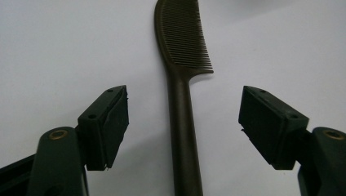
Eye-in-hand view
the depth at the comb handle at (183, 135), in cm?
About 13.4cm
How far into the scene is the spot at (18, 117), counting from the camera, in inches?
About 5.0in
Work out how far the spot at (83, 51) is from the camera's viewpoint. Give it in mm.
About 156mm
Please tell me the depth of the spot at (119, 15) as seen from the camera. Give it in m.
About 0.179m
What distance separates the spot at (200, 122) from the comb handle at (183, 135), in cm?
About 2.4cm
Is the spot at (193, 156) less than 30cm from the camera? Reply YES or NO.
YES
